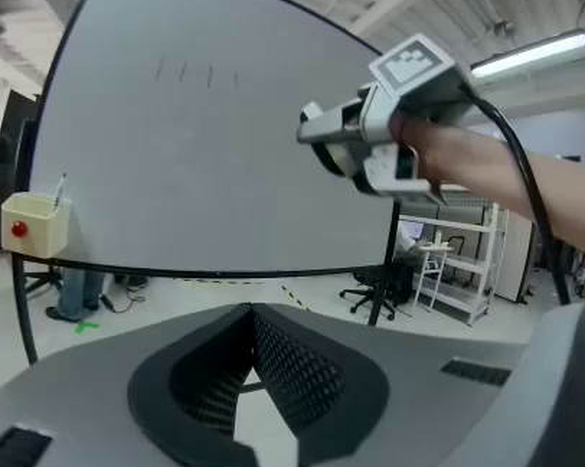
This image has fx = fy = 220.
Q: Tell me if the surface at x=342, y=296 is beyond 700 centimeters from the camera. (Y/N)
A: N
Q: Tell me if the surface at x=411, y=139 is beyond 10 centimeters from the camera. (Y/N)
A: Y
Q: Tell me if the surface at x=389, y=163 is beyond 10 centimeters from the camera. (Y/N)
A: Y
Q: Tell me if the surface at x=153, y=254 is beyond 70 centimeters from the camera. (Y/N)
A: N
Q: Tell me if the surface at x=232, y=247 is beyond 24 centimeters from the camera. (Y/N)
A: Y
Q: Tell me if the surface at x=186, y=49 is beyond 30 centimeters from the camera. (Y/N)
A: Y
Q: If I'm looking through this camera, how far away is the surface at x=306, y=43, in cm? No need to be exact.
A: 55 centimeters
